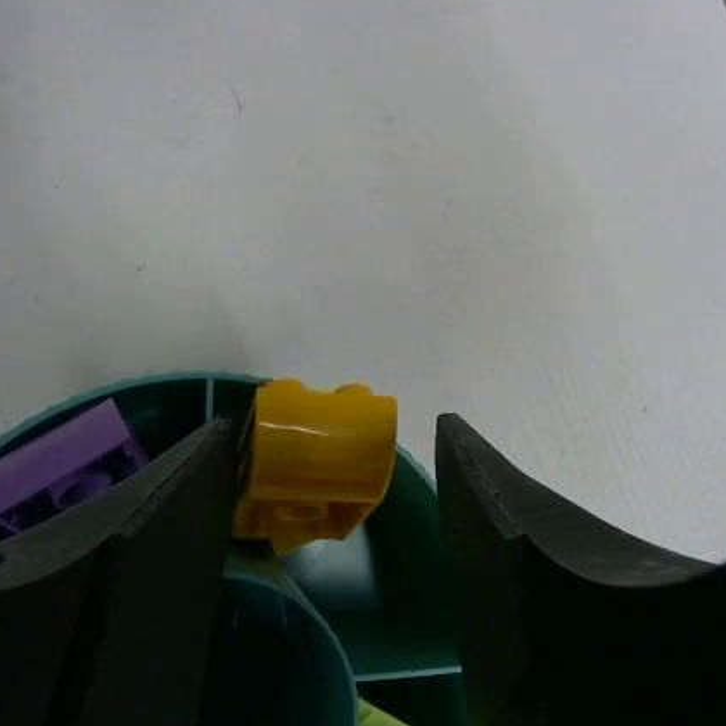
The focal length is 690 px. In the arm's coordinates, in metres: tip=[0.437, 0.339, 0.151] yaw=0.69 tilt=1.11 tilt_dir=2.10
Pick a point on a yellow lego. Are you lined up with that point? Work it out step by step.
Yellow lego: pixel (315, 448)
Going straight down, the gripper lands at: (335, 433)
Error right in the image ≈ -0.005 m
Error up in the image ≈ -0.003 m
Image right, in the arm's axes = (cos(yaw), sin(yaw)) = (cos(0.69), sin(0.69)) = (0.771, 0.637)
Image up, in the arm's axes = (-sin(yaw), cos(yaw)) = (-0.637, 0.771)
Move = error right × image right + error up × image up = -0.005 × (0.771, 0.637) + (-0.003) × (-0.637, 0.771) = (-0.002, -0.005) m
New position = tip + move = (0.437, 0.339) + (-0.002, -0.005) = (0.435, 0.334) m
Length of the move = √((-0.002)² + (-0.005)²) = 0.005 m
Lined up (within 0.02 m)? 0.005 < 0.02, so yes
